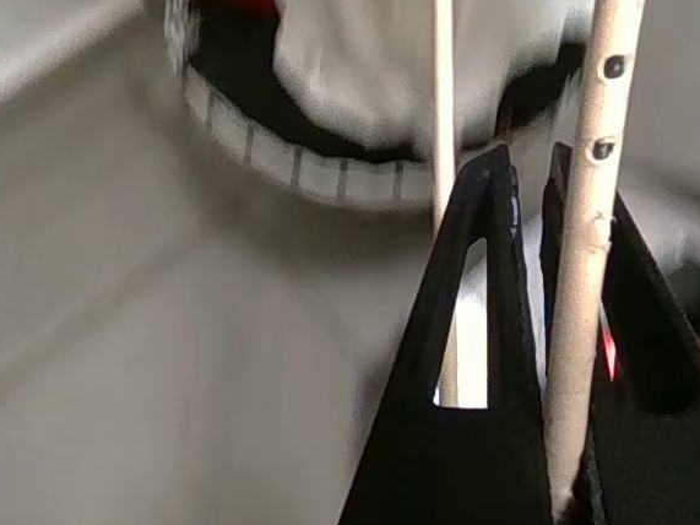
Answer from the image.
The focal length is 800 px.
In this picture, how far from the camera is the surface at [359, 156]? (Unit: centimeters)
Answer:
Depth: 64.5 cm.
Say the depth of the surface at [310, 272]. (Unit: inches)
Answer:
Maybe 37.7 in.
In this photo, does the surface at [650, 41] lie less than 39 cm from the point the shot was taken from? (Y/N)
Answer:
N
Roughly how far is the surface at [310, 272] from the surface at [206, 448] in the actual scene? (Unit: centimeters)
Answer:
That's roughly 22.5 cm.
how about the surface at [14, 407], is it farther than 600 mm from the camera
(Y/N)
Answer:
Y
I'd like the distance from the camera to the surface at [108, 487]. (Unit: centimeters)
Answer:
Its depth is about 93.1 cm.
